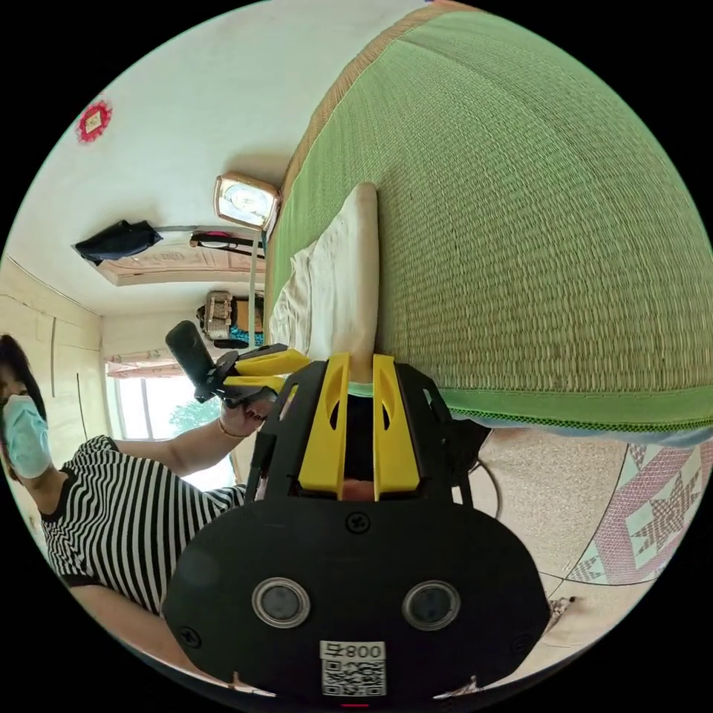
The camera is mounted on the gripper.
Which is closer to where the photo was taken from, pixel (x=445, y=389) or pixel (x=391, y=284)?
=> Pixel (x=445, y=389).
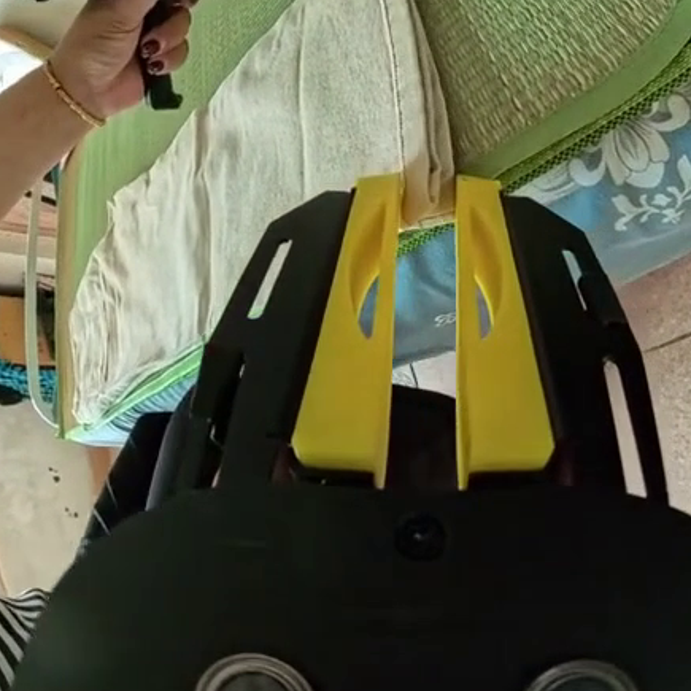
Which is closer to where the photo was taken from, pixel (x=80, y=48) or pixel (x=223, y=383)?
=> Pixel (x=223, y=383).
